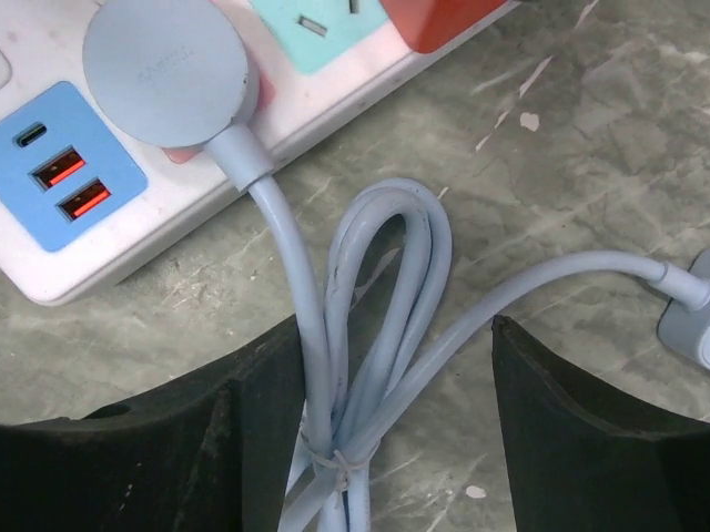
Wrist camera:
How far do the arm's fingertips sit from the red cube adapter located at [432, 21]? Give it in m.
0.085 meters

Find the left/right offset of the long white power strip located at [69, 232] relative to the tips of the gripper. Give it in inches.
Left by 3.5 inches

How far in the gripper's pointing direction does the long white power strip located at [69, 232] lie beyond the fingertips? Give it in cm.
0.7 centimeters

